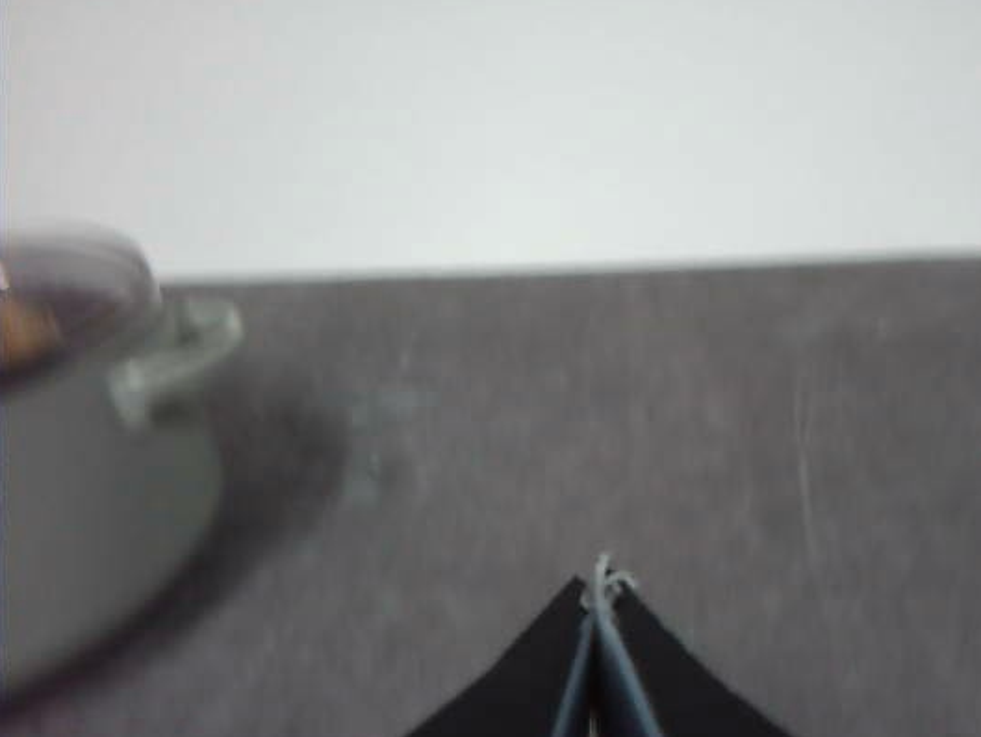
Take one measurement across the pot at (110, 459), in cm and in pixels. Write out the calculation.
Real size ≈ 17.4 cm
Edges: (119, 240), (119, 622)
Size in the image = 622 - 240 = 382 px
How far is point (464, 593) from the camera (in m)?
0.384
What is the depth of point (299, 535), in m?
0.422
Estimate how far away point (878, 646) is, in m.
0.349
